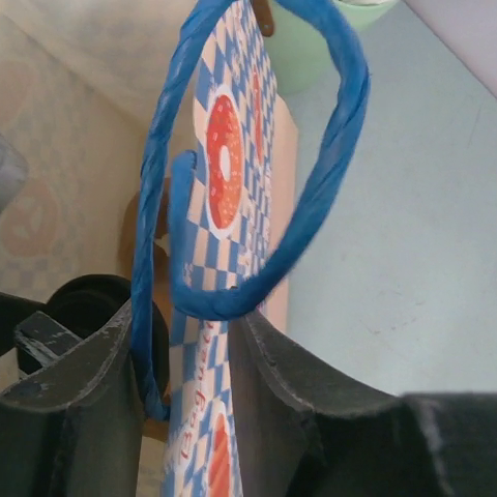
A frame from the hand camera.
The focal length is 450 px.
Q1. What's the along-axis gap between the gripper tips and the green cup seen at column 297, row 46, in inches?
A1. 11.6

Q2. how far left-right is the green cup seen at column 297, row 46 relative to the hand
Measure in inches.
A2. right 3.6

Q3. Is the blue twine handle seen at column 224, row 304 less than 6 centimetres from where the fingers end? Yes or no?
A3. yes

